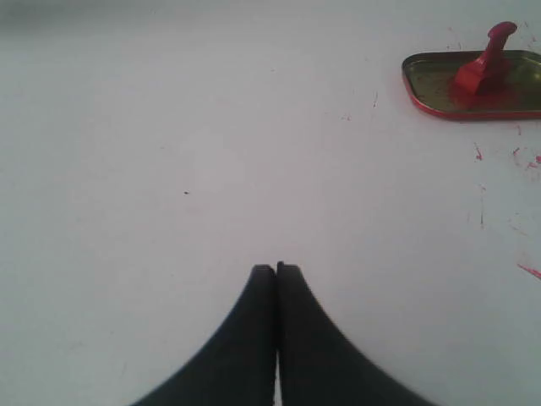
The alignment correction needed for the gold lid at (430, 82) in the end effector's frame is 5.3 in right and 1.1 in up.
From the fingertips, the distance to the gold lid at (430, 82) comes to 11.6 in.
